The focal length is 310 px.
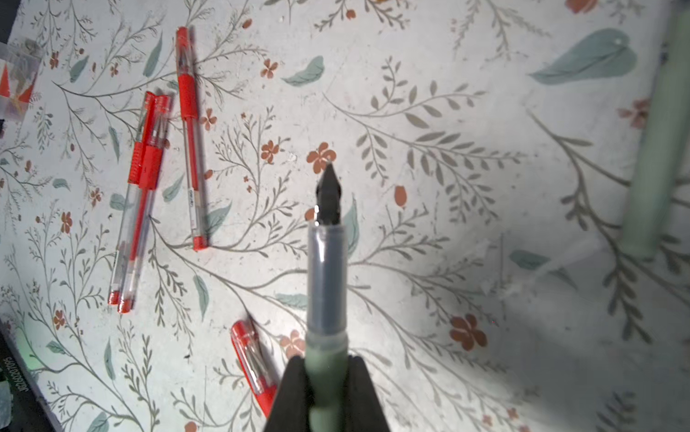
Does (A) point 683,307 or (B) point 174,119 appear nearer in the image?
(A) point 683,307

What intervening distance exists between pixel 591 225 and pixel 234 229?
0.176 metres

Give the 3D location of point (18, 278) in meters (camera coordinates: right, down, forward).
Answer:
(-0.319, 0.057, 0.288)

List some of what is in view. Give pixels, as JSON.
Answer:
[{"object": "uncapped slim green pen", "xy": [326, 272]}]

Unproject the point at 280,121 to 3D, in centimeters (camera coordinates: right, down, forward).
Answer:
(-3.9, -5.3, 18.2)

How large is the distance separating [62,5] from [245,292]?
1.167ft

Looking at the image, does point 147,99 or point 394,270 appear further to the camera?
point 147,99

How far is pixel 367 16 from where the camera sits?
164 millimetres

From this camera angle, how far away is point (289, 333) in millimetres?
170

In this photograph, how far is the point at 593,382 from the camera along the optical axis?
12.1 centimetres

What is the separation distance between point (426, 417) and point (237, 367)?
10.7 centimetres

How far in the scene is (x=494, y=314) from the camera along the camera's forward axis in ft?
0.439

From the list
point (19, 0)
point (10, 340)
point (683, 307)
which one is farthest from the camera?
point (19, 0)

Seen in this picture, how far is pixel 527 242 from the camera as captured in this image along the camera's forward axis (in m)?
0.131

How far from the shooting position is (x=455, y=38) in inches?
5.75

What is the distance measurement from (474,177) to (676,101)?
0.070 meters

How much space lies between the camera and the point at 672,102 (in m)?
0.115

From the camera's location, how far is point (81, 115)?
0.265 meters
